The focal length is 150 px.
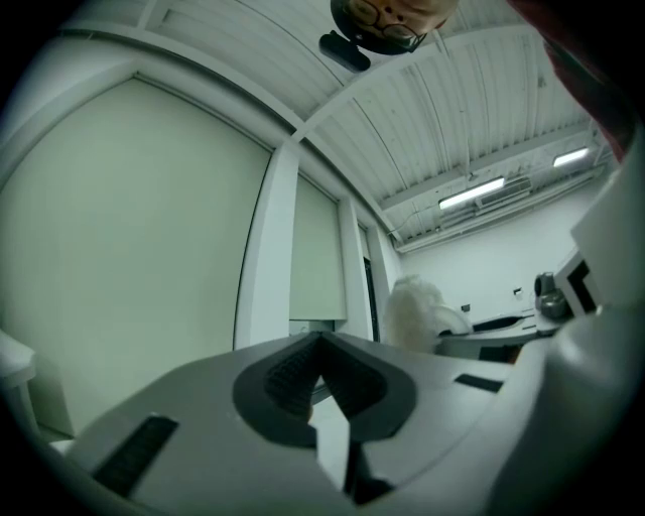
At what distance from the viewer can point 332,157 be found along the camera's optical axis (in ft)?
4.540

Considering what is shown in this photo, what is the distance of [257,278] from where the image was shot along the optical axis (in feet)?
2.219

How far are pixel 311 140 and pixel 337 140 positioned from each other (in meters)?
0.311

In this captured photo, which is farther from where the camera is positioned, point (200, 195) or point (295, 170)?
point (295, 170)

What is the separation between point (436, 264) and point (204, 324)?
10.892 ft

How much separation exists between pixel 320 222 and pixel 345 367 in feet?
4.722

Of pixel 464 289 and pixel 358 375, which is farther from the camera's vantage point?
pixel 464 289

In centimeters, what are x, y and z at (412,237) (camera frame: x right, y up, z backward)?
(183.0, 39.9, -285.1)

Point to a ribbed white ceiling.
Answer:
(432, 110)

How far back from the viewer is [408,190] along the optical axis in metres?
1.915

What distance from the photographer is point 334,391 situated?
82 millimetres

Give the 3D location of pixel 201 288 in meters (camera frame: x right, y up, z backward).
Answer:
(-0.583, -0.153, -0.602)

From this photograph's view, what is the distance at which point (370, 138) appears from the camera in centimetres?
133.6

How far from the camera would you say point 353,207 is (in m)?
1.738

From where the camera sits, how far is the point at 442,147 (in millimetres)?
1315

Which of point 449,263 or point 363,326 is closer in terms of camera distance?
point 363,326

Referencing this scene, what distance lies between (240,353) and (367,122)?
1.834 metres

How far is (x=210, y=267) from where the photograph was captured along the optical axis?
66.1cm
